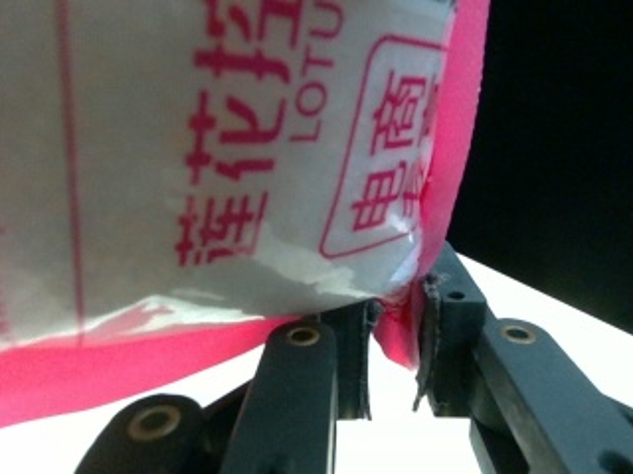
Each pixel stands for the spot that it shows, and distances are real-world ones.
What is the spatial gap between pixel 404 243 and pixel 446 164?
1.6cm

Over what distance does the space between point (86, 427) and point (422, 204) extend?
15.2 centimetres

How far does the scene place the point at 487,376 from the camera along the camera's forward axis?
6.7cm

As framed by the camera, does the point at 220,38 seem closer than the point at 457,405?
Yes

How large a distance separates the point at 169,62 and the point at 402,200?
40 mm

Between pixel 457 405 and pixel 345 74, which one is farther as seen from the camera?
pixel 457 405

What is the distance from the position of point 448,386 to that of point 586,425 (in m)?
0.031

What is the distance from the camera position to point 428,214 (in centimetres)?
7.7

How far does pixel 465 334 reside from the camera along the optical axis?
74 mm

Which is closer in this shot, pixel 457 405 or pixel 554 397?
pixel 554 397

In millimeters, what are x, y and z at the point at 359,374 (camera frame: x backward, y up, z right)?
(-79, -26, 8)

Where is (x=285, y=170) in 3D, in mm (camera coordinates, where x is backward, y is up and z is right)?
(-56, 9, -4)

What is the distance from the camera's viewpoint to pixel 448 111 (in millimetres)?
69

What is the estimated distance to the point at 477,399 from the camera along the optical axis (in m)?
0.073

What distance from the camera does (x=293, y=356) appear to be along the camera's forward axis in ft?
0.217

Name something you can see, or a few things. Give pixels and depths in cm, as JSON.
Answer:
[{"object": "packet", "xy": [226, 149], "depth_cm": 5.2}]

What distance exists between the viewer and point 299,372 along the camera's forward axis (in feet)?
0.205

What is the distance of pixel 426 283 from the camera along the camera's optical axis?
7.9 centimetres
